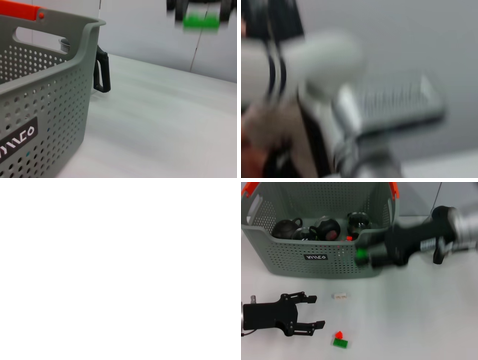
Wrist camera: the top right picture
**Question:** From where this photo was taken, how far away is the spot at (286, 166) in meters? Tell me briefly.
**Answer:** About 1.548 metres from the camera.

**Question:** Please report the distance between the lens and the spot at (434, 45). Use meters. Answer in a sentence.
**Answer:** The spot at (434, 45) sits about 0.789 metres away.

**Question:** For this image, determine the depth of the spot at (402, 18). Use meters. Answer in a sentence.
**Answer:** Its depth is about 0.778 metres.

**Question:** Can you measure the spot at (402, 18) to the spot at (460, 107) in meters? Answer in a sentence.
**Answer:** That's roughly 0.193 metres.

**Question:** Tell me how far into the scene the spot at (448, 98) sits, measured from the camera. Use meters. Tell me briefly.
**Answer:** Depth: 0.827 metres.

